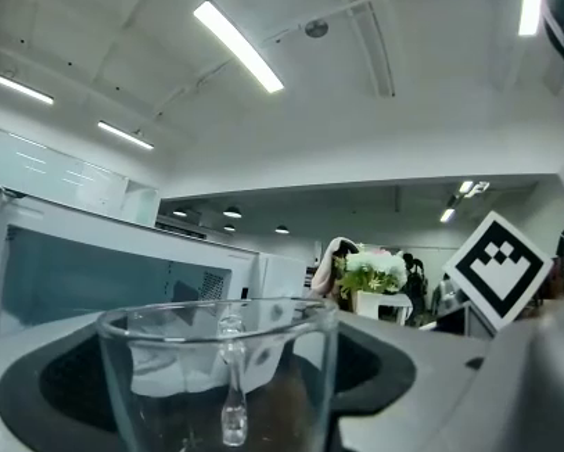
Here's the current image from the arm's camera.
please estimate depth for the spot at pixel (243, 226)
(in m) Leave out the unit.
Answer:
6.59
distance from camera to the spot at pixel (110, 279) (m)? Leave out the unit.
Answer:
0.34
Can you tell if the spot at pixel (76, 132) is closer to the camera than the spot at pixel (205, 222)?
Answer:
Yes
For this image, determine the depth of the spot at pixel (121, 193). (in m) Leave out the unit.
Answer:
4.09
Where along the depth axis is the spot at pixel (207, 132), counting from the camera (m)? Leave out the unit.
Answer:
4.66
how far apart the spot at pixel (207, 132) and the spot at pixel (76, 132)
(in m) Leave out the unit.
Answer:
3.22
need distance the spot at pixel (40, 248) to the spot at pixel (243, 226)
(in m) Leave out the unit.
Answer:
6.42
